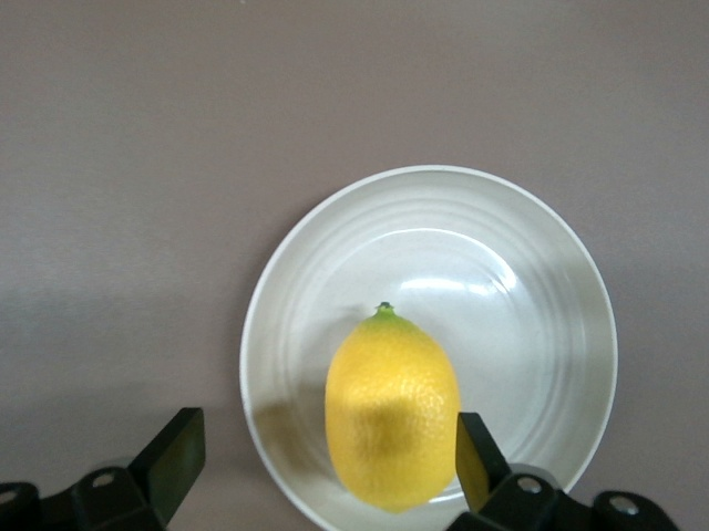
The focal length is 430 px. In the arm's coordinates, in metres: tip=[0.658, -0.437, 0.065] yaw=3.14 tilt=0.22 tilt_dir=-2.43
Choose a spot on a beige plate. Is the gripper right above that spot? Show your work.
Beige plate: pixel (555, 288)
Spot straight below the gripper: (326, 416)
Offset right in the picture ~ 0.133 m
Offset up in the picture ~ 0.054 m
Picture right, in the arm's axes = (cos(yaw), sin(yaw)) = (cos(3.14), sin(3.14)) = (-1.000, 0.002)
Picture up, in the arm's axes = (-sin(yaw), cos(yaw)) = (-0.002, -1.000)
Move = offset right * picture right + offset up * picture up = 0.133 * (-1.000, 0.002) + 0.054 * (-0.002, -1.000) = (-0.133, -0.054) m
Goal = tip + move = (0.658, -0.437) + (-0.133, -0.054) = (0.525, -0.491) m
Distance to move = sqrt((-0.133)**2 + (-0.054)**2) = 0.144 m
Lined up (within 0.02 m)? 0.144 >= 0.02, so no
